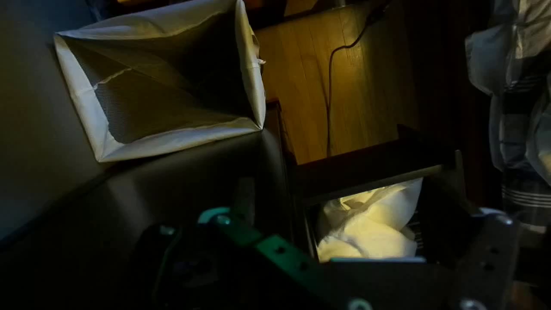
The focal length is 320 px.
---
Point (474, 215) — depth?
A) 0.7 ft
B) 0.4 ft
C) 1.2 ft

B

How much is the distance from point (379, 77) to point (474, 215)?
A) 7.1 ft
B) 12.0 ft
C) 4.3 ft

C

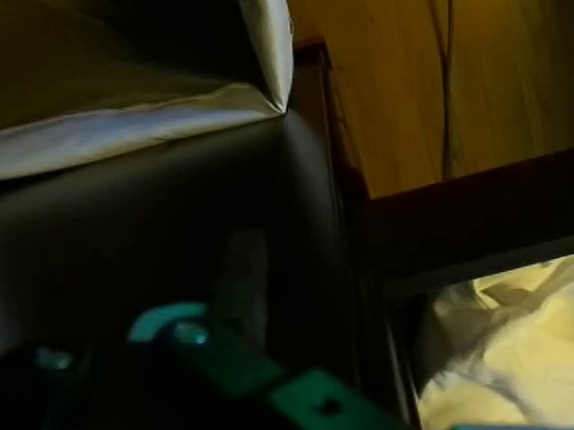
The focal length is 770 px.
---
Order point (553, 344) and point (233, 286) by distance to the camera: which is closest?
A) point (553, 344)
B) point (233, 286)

B

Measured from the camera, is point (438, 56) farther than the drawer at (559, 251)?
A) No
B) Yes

B

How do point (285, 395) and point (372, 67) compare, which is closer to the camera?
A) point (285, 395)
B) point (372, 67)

A

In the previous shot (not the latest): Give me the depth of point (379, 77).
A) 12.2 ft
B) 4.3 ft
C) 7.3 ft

B

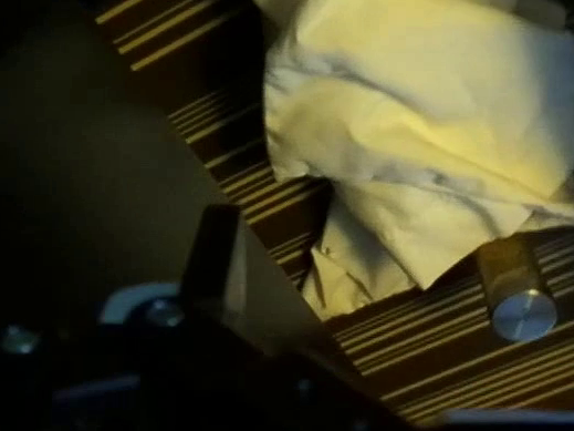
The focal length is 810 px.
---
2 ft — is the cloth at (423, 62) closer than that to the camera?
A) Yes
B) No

A

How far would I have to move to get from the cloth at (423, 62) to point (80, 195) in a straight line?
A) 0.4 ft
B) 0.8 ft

B

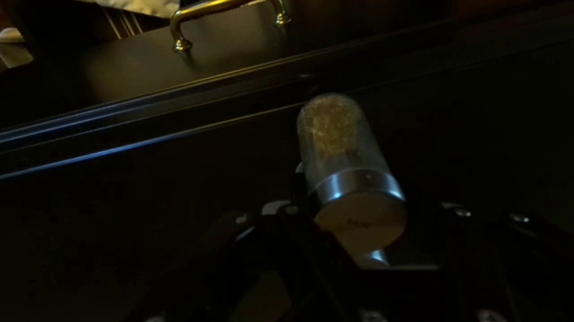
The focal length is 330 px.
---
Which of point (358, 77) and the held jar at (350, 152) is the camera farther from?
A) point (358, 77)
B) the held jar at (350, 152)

A

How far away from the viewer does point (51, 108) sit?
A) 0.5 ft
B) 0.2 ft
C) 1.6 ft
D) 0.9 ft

D

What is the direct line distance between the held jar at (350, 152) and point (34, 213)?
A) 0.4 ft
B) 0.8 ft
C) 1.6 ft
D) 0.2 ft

B

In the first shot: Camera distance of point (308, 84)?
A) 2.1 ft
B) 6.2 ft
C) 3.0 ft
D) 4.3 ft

D

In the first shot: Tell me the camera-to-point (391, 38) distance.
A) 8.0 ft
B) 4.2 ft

B

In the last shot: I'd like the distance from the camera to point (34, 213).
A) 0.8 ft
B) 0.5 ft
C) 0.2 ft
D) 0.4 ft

A

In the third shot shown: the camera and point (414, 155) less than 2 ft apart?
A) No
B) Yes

B

